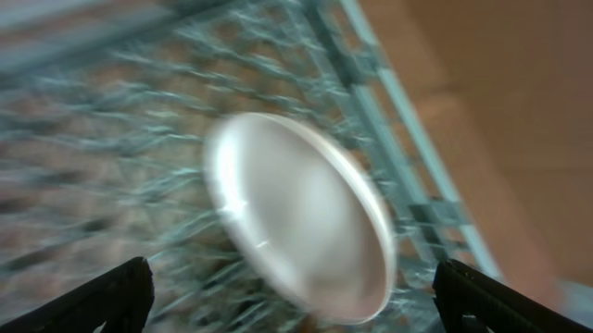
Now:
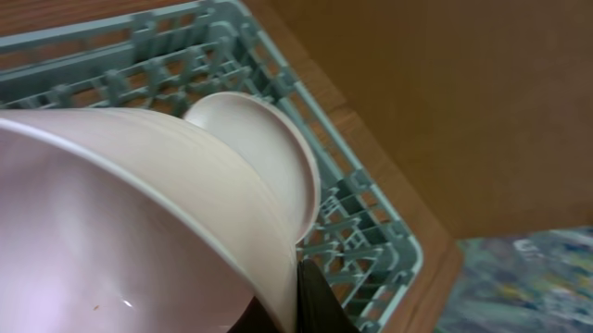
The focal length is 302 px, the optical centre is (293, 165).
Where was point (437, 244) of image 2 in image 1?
[531, 285]
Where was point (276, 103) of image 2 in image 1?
[348, 89]
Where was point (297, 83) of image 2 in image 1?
[386, 71]
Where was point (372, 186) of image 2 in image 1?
[463, 226]
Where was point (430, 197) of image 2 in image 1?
[537, 226]
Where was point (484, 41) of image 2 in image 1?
out of view
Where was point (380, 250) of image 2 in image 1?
hidden
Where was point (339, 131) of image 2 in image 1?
[429, 126]
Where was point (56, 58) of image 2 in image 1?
[70, 30]
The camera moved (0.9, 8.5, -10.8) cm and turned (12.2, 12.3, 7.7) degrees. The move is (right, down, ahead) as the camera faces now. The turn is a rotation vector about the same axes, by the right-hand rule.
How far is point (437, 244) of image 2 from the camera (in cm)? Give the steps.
Match in image 1: (531, 285)
Lens distortion: small
With the camera's turn undone = (531, 285) rotated by (-12.2, -12.3, -7.7) degrees = (473, 315)
Disparity in y = 315 - 244 = 71 px
Pixels from centre = 315 - 165 = 150 px
Depth = (focal length * move down - pixels from centre * move ahead) / disparity = (302 * 8.5 - 150 * (-10.8)) / 71 = (2567 - (-1620)) / 71 = 4187 / 71 = 59.0 cm
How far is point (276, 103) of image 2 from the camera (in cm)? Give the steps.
Match in image 1: (348, 89)
Lens distortion: small
With the camera's turn undone = (348, 89) rotated by (-12.2, -12.3, -7.7) degrees = (276, 153)
Disparity in y = 153 - 103 = 50 px
Pixels from centre = 153 - 165 = -12 px
Depth = (focal length * move down - pixels from centre * move ahead) / disparity = (302 * 8.5 - (-12) * (-10.8)) / 50 = (2567 - 129.6) / 50 = 2437.4 / 50 = 48.7 cm
